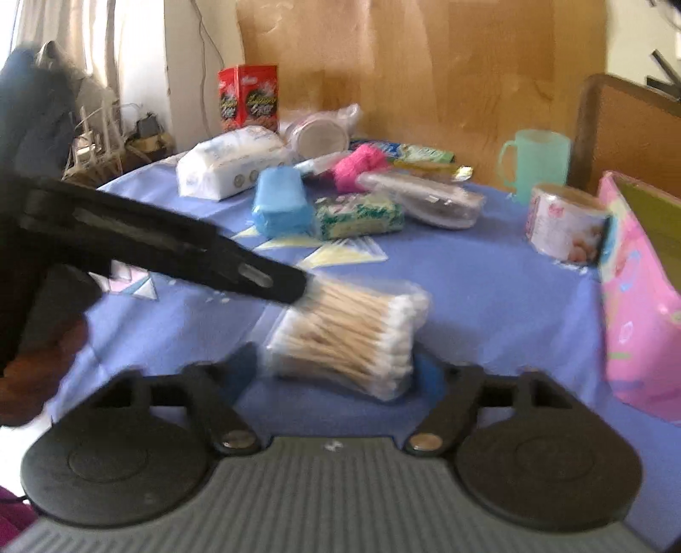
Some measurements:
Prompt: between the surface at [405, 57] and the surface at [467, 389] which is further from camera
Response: surface at [405, 57]

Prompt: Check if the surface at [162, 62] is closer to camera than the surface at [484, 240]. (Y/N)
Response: N

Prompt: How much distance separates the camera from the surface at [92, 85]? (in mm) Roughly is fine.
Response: 574

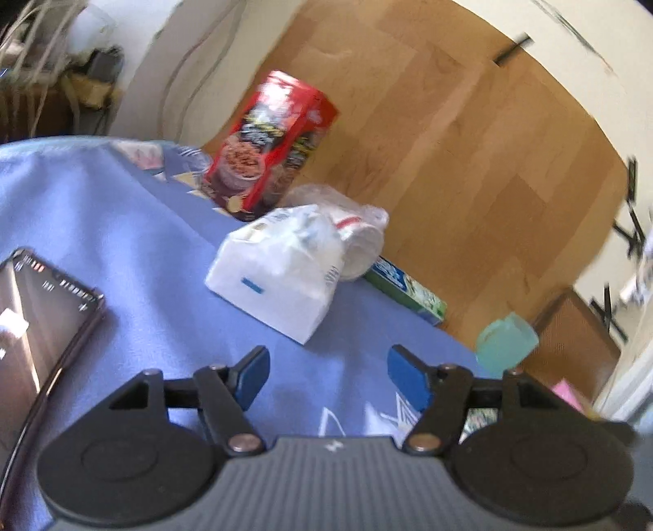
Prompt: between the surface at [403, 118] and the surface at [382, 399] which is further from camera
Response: surface at [403, 118]

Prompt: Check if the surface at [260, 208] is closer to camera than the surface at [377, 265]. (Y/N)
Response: Y

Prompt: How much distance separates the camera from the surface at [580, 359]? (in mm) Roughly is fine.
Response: 450

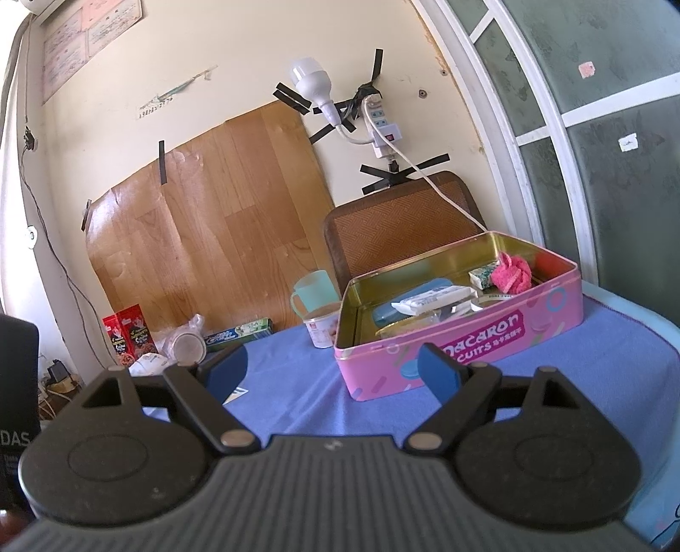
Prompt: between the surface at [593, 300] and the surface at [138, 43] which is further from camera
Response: surface at [138, 43]

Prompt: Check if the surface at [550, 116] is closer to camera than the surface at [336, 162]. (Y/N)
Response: Y

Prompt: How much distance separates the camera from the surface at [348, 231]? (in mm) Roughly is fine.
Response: 719

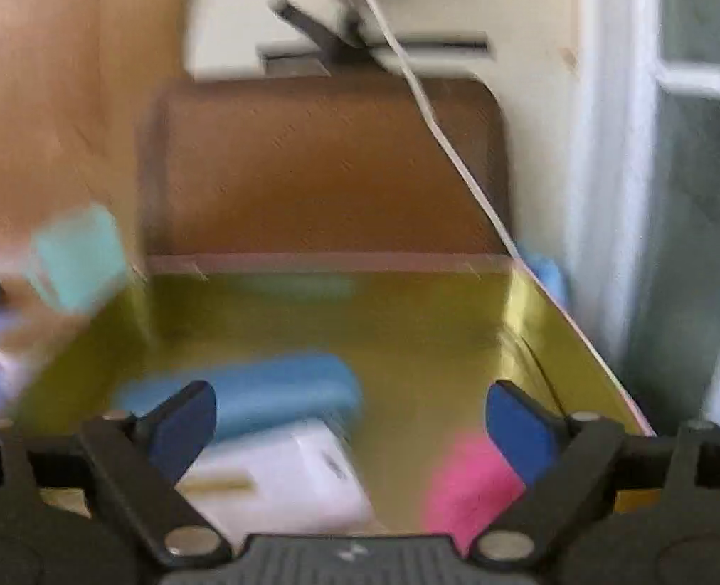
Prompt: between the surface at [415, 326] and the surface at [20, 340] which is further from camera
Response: surface at [415, 326]

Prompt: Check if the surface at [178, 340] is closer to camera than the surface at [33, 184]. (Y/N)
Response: Y

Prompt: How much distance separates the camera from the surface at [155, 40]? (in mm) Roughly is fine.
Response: 468

